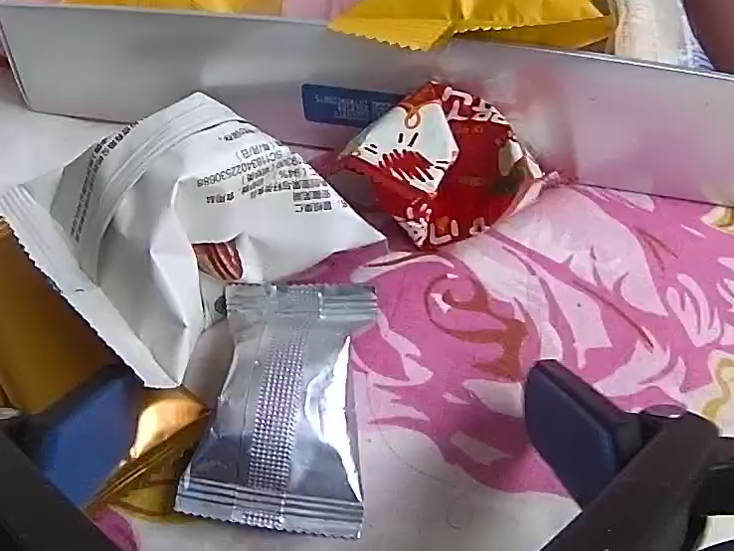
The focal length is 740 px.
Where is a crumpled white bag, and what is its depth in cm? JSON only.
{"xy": [175, 220], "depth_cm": 15.3}
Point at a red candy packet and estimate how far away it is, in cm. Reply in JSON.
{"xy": [439, 180], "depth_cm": 17.6}
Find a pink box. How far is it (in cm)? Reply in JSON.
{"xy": [175, 66], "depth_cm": 22.3}
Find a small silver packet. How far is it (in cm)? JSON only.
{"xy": [279, 419], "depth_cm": 14.8}
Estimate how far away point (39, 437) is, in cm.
9.8
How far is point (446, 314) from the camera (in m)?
0.18
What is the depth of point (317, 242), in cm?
17.5
